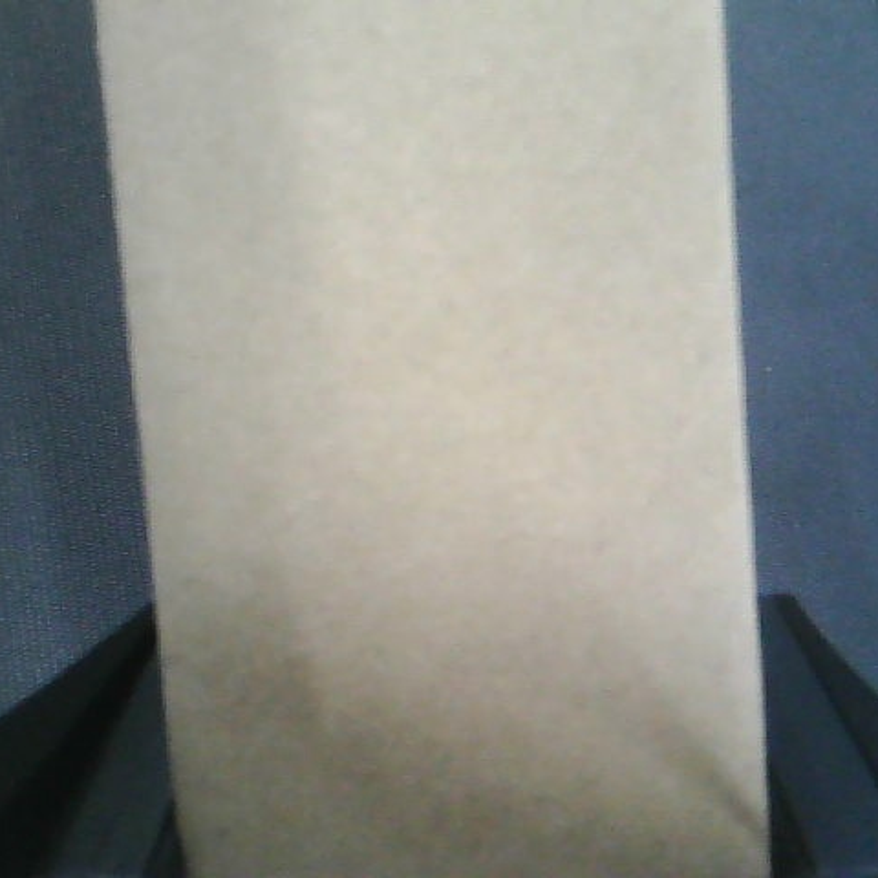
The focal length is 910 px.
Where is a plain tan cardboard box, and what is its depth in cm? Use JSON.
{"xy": [428, 255], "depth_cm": 7.4}
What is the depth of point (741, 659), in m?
0.075
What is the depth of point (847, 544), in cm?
40.8
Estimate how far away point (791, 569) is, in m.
0.394
